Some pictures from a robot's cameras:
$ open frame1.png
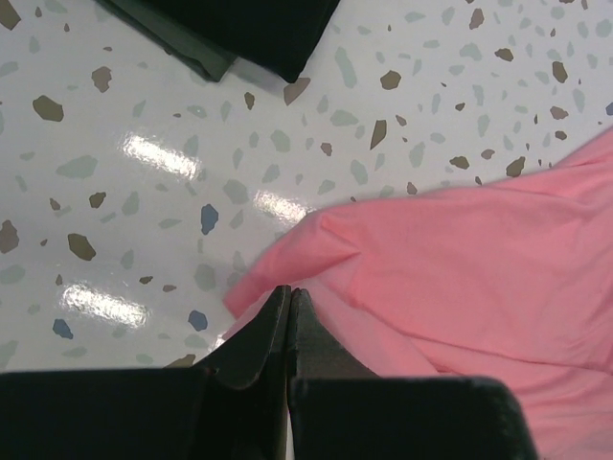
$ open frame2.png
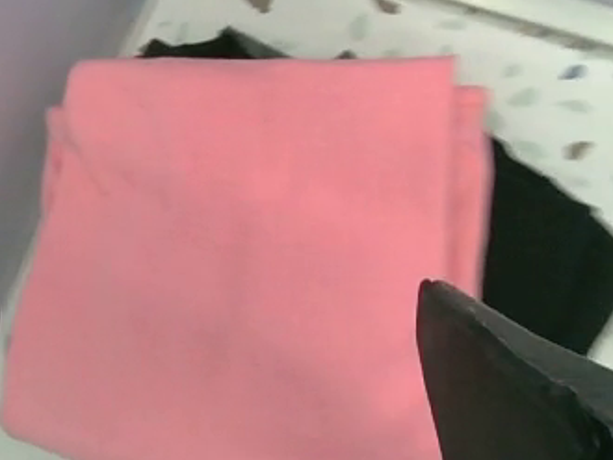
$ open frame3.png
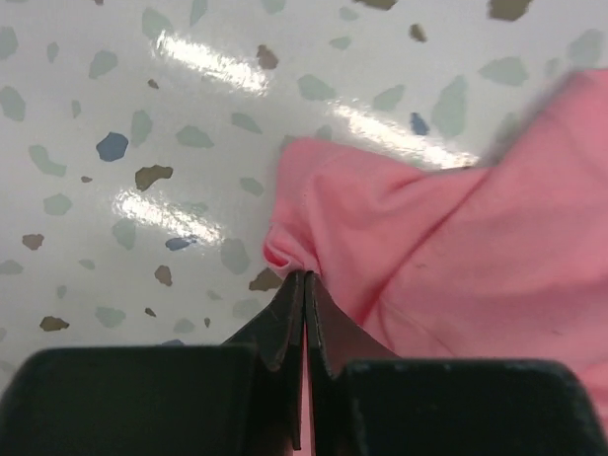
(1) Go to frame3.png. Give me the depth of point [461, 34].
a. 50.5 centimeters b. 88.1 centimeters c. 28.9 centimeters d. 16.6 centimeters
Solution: d. 16.6 centimeters
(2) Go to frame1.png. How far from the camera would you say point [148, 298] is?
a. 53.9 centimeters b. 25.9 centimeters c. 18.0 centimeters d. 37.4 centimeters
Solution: b. 25.9 centimeters
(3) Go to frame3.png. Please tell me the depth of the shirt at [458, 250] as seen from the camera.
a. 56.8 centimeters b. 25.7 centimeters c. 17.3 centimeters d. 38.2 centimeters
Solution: c. 17.3 centimeters
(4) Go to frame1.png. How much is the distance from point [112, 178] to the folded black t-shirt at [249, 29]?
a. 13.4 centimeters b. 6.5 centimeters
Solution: a. 13.4 centimeters
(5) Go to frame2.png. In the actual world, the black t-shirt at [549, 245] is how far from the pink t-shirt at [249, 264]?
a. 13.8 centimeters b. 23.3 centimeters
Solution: a. 13.8 centimeters
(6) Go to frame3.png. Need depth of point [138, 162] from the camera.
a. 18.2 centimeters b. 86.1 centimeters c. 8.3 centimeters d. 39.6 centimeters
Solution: a. 18.2 centimeters
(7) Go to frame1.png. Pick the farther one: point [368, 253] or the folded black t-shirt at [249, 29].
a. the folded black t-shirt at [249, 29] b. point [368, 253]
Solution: b. point [368, 253]
